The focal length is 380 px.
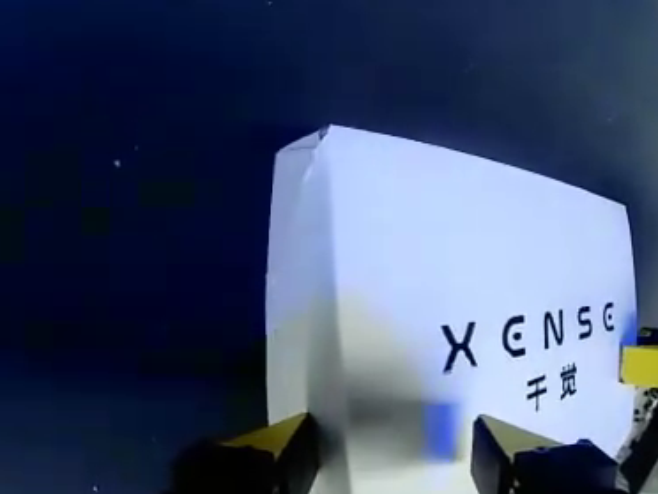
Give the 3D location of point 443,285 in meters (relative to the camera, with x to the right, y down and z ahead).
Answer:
(0.035, 0.012, 0.110)

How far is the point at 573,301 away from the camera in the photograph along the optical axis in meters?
0.14

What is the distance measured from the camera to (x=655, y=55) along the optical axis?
23.0 centimetres

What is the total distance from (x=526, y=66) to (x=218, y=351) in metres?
0.21

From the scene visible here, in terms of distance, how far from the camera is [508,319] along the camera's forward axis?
116 mm

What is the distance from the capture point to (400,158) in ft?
0.36

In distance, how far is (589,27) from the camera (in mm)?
185

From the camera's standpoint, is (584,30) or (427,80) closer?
(427,80)

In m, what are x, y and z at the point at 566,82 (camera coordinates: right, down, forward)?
(0.144, -0.110, 0.185)

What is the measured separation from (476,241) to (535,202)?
39mm

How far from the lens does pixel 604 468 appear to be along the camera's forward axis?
51 millimetres

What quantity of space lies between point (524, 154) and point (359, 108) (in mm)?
102

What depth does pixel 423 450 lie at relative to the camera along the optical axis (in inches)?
3.68

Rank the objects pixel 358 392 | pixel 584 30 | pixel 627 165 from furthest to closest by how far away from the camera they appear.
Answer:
pixel 627 165 → pixel 584 30 → pixel 358 392

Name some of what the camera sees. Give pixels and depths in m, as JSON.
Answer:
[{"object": "box", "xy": [430, 294], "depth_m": 0.102}]

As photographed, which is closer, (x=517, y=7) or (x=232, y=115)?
(x=232, y=115)

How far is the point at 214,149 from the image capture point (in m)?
0.13

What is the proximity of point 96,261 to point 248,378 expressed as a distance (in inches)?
3.07
